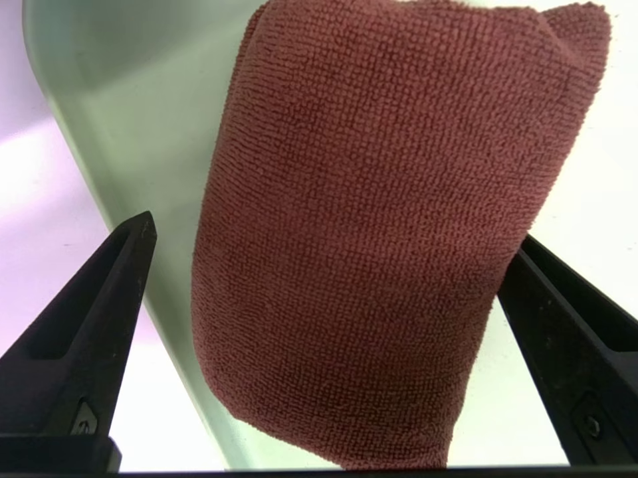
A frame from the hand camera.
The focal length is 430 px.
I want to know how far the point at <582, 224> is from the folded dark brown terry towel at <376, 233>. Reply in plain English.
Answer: About 86 mm apart.
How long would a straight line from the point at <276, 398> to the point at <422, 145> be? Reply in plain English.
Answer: 67 mm or so.
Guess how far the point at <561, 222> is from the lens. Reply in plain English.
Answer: 140 mm or so.
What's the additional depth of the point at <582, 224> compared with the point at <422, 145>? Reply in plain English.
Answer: About 56 mm further away.
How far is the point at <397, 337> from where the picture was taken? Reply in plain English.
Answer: About 95 mm from the camera.
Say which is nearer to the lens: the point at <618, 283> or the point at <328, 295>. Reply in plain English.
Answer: Pretty sure it's the point at <328, 295>.
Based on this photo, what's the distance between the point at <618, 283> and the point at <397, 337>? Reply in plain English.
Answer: Just about 92 mm.
